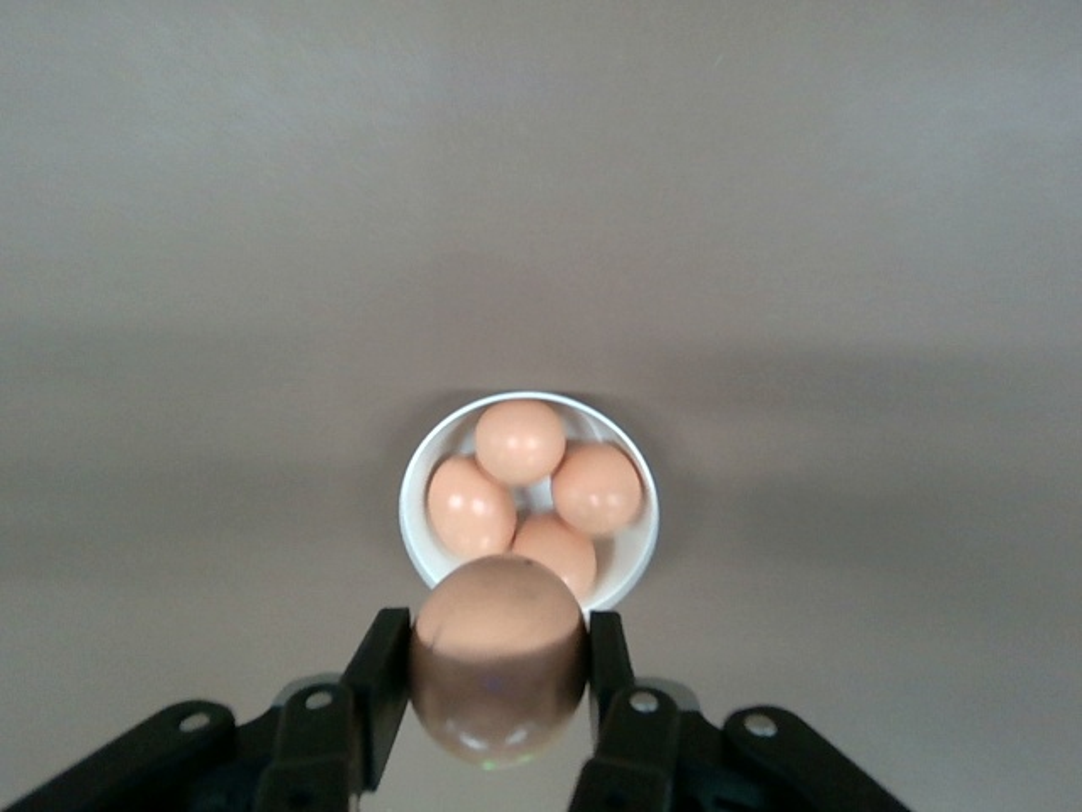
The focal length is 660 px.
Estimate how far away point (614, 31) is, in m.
0.286
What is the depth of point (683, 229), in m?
0.309
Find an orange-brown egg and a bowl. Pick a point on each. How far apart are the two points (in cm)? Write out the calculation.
Orange-brown egg: pixel (595, 482), depth ~ 29.6 cm
Bowl: pixel (626, 550), depth ~ 31.8 cm
Offset across the image ~ 3.9 cm
Depth offset = 31.8 - 29.6 = 2.2 cm
Distance = sqrt(offset across the image**2 + depth offset**2) = sqrt(3.9**2 + 2.2**2) = 4.5 cm
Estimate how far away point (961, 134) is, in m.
0.293
